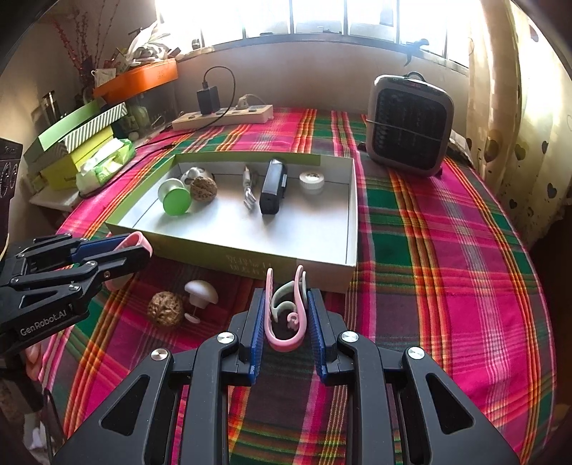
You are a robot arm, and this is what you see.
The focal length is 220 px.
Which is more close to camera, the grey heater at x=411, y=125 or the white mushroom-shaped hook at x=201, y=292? the white mushroom-shaped hook
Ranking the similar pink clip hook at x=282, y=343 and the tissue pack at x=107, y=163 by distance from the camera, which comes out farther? the tissue pack
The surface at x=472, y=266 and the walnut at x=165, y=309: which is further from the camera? the surface at x=472, y=266
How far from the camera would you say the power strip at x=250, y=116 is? 41.5cm
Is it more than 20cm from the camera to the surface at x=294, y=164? yes
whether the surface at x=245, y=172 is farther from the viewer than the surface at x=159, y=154 no
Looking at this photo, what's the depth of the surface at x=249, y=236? 19.9cm
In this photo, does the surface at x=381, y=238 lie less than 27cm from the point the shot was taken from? yes
